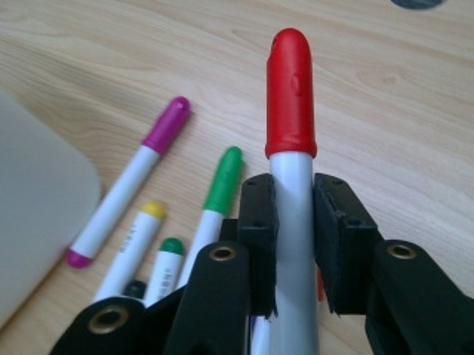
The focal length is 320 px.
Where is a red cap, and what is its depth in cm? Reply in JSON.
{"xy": [289, 73], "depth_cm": 11.0}
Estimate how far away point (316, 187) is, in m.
0.097
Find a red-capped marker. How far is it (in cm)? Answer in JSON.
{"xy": [289, 148], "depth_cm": 10.1}
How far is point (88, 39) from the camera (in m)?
0.297
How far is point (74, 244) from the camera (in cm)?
19.9
